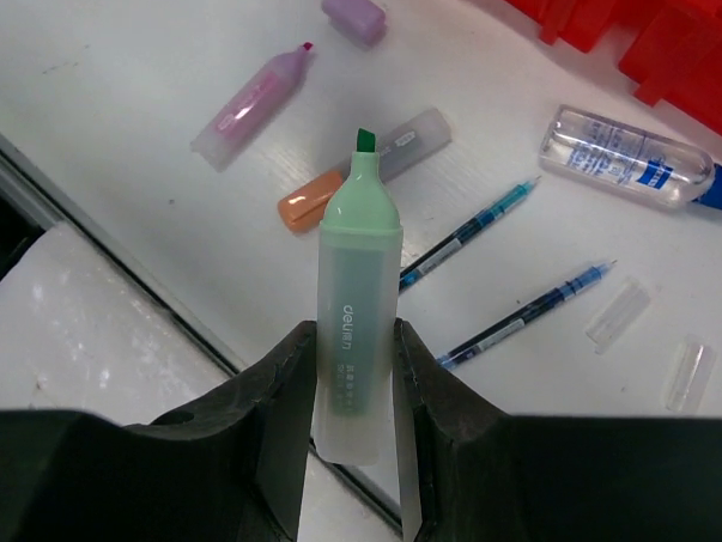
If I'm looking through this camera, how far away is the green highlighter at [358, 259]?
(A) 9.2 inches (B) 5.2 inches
B

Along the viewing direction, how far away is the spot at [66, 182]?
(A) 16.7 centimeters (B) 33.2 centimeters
B

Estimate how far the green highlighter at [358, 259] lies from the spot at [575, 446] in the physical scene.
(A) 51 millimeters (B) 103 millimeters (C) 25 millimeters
B

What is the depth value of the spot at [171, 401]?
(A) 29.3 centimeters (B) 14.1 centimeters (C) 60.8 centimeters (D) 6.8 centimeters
A

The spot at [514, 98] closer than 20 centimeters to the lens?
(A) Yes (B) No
B

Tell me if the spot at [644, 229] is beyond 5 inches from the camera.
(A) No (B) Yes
B

